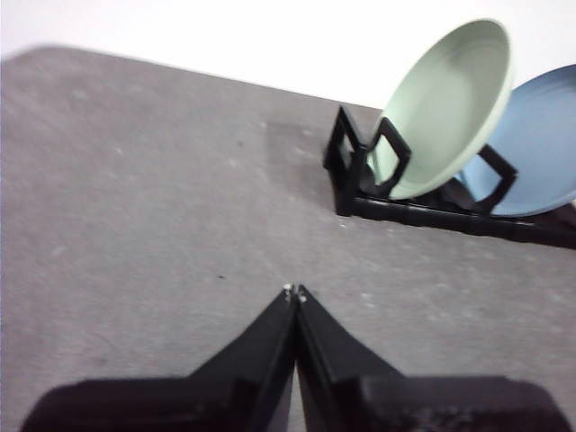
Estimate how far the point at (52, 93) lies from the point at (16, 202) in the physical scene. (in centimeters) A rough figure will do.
24
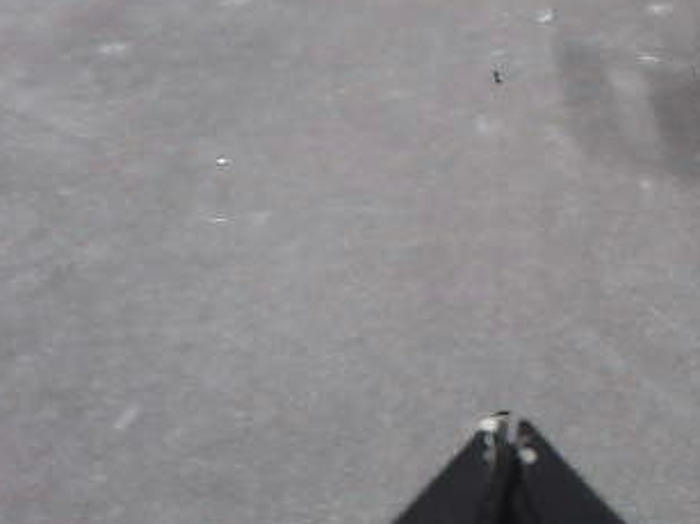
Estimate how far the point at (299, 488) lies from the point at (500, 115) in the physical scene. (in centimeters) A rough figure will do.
24
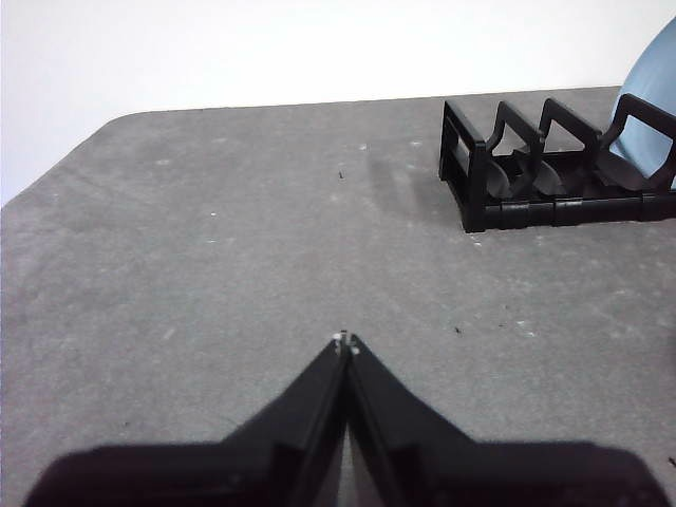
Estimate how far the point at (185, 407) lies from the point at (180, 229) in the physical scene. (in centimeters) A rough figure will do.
20
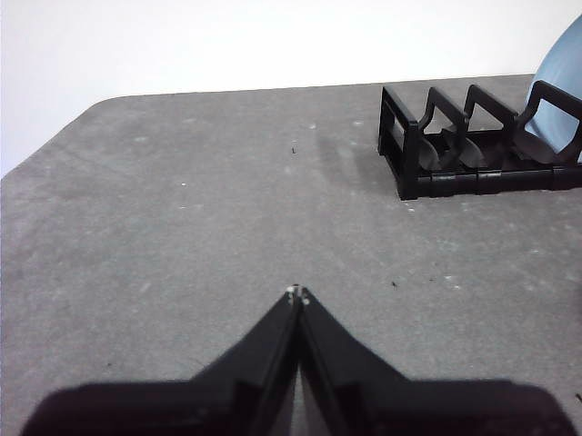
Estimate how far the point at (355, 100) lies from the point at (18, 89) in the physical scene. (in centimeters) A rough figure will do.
59
